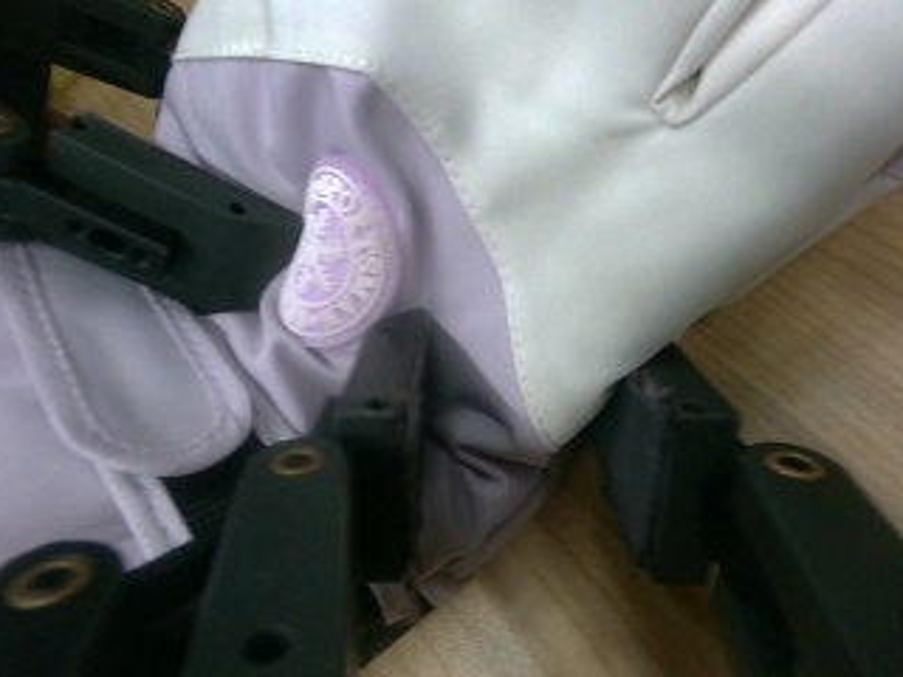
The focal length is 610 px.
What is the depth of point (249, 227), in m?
0.09
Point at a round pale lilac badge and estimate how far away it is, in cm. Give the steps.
Location: (342, 275)
Opposite edges: (325, 345), (366, 175)
Apparent size = √((366 − 325)² + (345 − 175)²) = 175 px
Actual size ≈ 2.6 cm
Depth = focal length × actual size ÷ apparent size = 610 × 2.6 ÷ 175 = 9.1 cm
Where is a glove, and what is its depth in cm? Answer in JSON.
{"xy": [554, 165], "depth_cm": 7.9}
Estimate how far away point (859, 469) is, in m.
0.10
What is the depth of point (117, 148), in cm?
8.3
